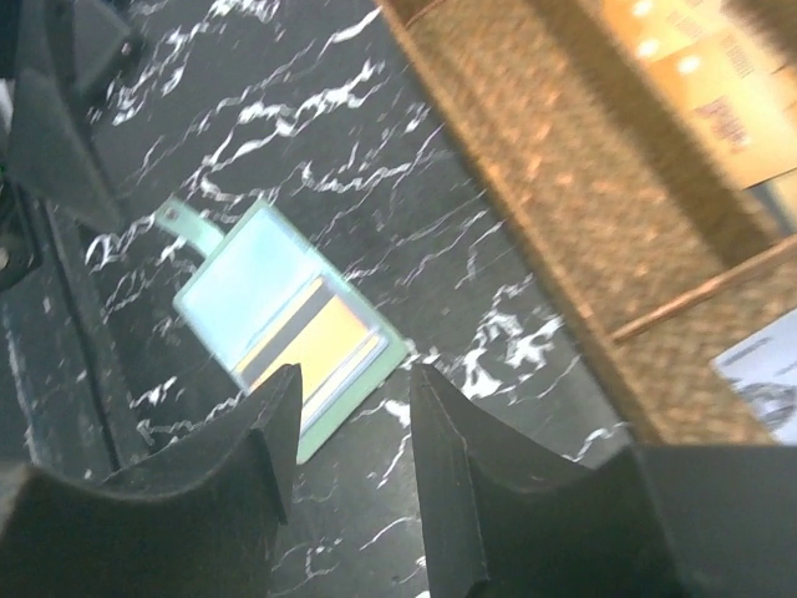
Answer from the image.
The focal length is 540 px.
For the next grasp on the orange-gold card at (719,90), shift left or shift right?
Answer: right
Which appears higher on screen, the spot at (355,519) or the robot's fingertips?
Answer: the robot's fingertips
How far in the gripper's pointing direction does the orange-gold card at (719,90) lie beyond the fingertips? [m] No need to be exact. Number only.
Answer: 0.19
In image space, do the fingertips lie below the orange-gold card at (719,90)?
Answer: yes
